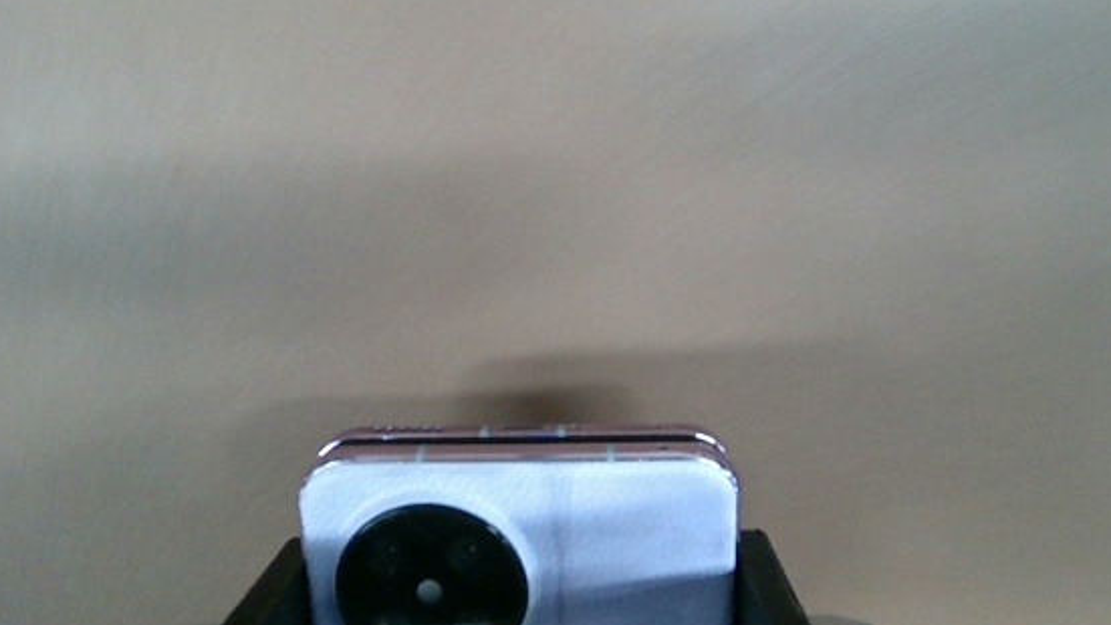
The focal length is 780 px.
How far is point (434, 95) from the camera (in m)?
0.163
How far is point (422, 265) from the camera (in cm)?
17.0
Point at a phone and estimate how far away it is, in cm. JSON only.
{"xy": [521, 593], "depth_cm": 12.6}
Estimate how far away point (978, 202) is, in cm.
17.3
